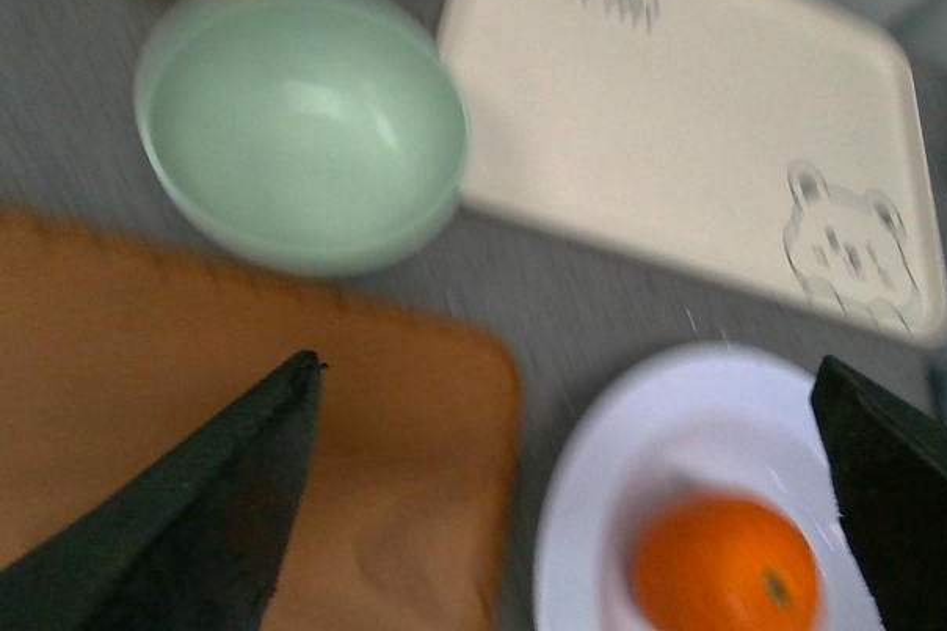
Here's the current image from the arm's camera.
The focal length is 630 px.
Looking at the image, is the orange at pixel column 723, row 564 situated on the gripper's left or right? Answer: right
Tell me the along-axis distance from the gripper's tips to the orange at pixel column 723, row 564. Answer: around 7.6 cm
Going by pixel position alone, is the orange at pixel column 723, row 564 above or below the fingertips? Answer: below
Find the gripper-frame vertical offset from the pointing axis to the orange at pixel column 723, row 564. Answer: 16.0 cm down
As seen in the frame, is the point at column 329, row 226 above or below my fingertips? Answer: above
